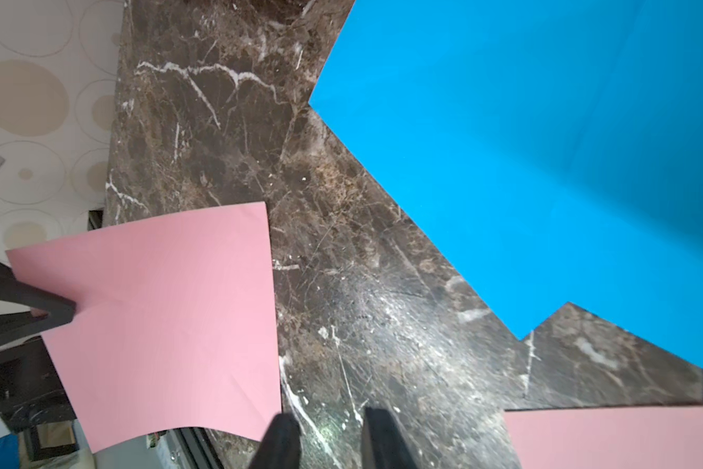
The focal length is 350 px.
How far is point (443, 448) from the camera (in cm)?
19.2
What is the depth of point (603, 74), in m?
0.139
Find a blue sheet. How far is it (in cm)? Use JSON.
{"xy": [578, 80], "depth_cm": 14.4}
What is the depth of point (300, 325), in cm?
26.7
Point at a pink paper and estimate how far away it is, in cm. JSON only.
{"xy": [165, 353], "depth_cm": 26.8}
